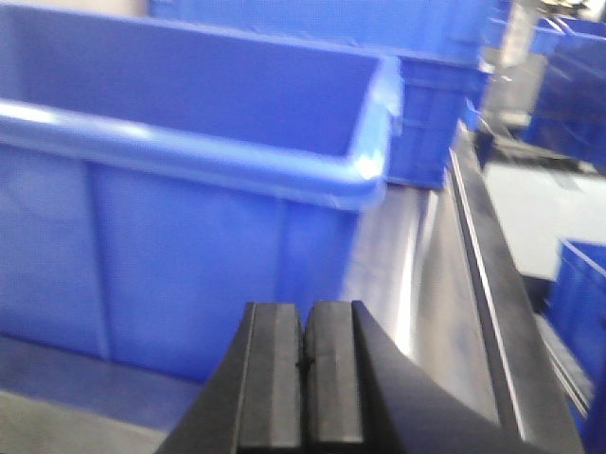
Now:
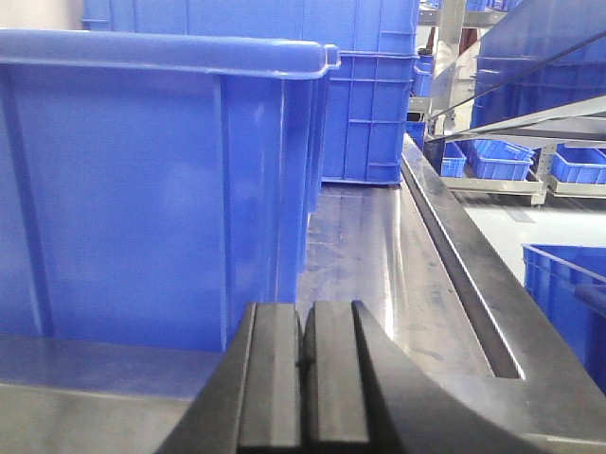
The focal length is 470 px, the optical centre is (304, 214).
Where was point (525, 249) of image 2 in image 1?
[561, 243]
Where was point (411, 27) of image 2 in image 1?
[479, 35]
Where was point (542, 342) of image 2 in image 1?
[551, 422]
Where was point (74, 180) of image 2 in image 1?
[144, 244]
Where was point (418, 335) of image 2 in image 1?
hidden
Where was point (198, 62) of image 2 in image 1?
[264, 178]
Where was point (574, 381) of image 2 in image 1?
out of view
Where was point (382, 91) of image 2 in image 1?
[439, 97]
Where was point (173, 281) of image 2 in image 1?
[223, 335]
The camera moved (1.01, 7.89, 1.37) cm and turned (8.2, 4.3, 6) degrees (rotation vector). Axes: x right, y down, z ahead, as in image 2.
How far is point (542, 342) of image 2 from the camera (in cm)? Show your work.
In image 1: (551, 422)
Lens distortion: small
Without the rotation = (551, 422) rotated by (-8.2, -4.3, -6) degrees = (548, 471)
Disparity in y = 471 - 342 = 129 px
Pixels from centre = 471 - 214 = 257 px
Depth = (focal length * move down - pixels from centre * move ahead) / disparity = (470 * 7.89 - 257 * 1.37) / 129 = (3708.3 - 352.09) / 129 = 3356.21 / 129 = 26.0 cm
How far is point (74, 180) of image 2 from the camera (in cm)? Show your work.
In image 1: (144, 244)
Lens distortion: small
Without the rotation = (144, 244) rotated by (-8.2, -4.3, -6) degrees = (107, 334)
Disparity in y = 334 - 180 = 154 px
Pixels from centre = 334 - 214 = 120 px
Depth = (focal length * move down - pixels from centre * move ahead) / disparity = (470 * 7.89 - 120 * 1.37) / 154 = (3708.3 - 164.4) / 154 = 3543.9 / 154 = 23.0 cm
